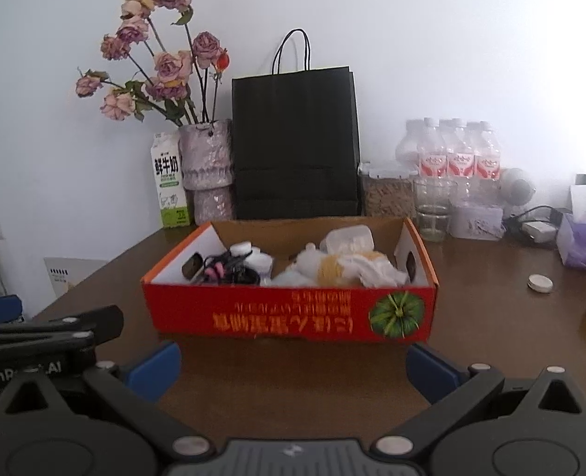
does the camera sit more than 2 m from the spot at pixel (121, 161)
True or false?
false
camera to the spot at pixel (254, 385) distance pls
Tell me briefly.
About 0.310 m.
Length of the straight line joining the spot at pixel (254, 385) and the spot at pixel (545, 247)? Tell me briefly.
About 0.597 m apart.
Check: the spot at pixel (454, 193) nearer than 0.5 m to camera? True or false?
false
Depth reading at the spot at pixel (545, 247)? Tell me briefly.
Close to 0.548 m.
